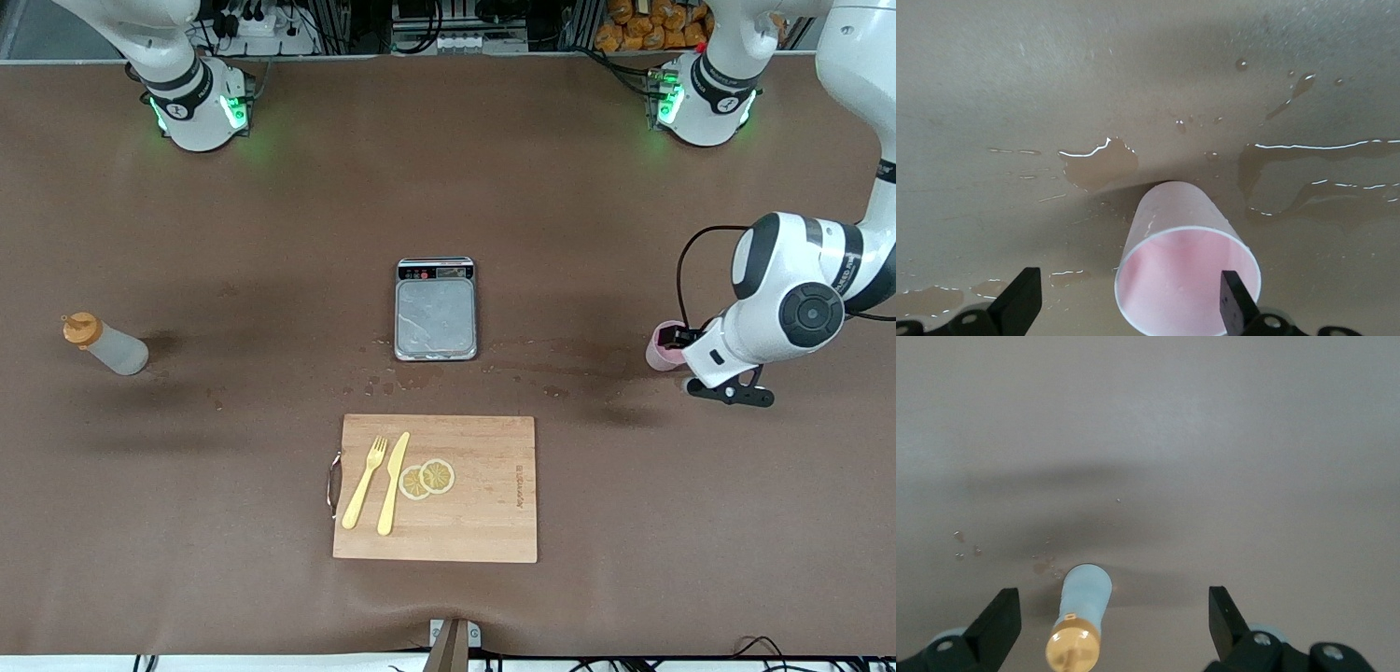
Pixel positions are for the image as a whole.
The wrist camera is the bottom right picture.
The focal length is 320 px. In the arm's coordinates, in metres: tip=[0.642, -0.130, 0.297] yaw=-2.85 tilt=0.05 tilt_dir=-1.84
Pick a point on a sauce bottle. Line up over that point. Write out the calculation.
Sauce bottle: pixel (1081, 614)
Where the gripper would land: (1122, 498)
Offset right in the picture: about -0.046 m
Offset up in the picture: about -0.106 m
Picture right, in the arm's axes = (cos(yaw), sin(yaw)) = (cos(-2.85), sin(-2.85)) = (-0.958, -0.287)
Picture up, in the arm's axes = (-sin(yaw), cos(yaw)) = (0.287, -0.958)
Move = offset right * picture right + offset up * picture up = -0.046 * (-0.958, -0.287) + (-0.106) * (0.287, -0.958) = (0.014, 0.115) m
Target = tip + move = (0.642, -0.130) + (0.014, 0.115) = (0.656, -0.015) m
Distance to move = sqrt(0.014^2 + 0.115^2) = 0.116 m
Lined up already (within 0.02 m)? 0.116 >= 0.02, so no
